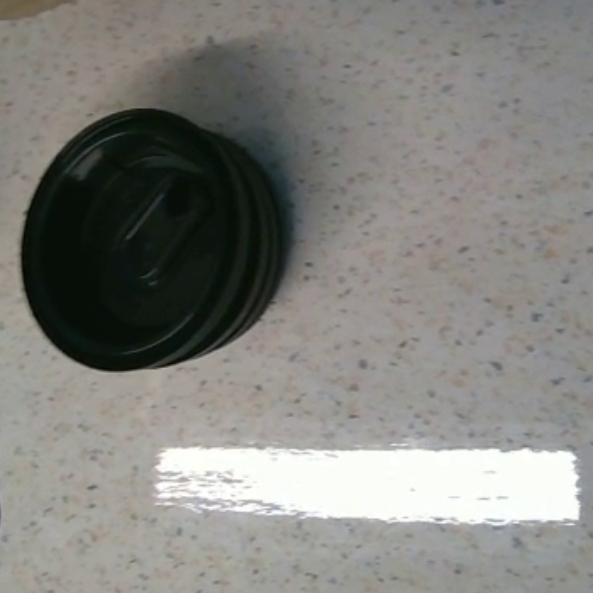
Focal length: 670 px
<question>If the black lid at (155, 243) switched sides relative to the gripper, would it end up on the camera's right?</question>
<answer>yes</answer>
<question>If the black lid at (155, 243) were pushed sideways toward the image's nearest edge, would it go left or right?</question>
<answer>left</answer>
